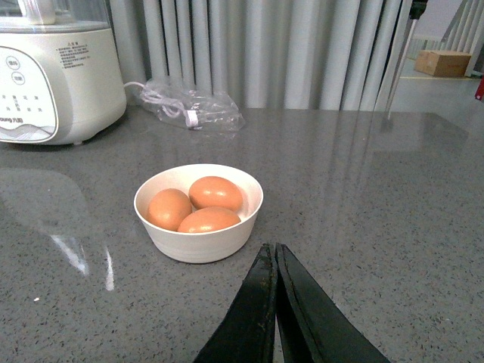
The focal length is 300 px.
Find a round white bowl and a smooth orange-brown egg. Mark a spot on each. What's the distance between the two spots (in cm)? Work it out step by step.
Round white bowl: pixel (210, 246), depth ≈ 24.5 cm
Smooth orange-brown egg: pixel (210, 218), depth ≈ 25.4 cm
Difference across the image ≈ 2.1 cm
Depth difference = 25.4 − 24.5 = 0.9 cm
Distance = √(difference across the image² + depth difference²) = √(2.1² + 0.9²) = 2.3 cm
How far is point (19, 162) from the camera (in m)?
0.435
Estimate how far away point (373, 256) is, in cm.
28.1
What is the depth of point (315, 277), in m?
0.259
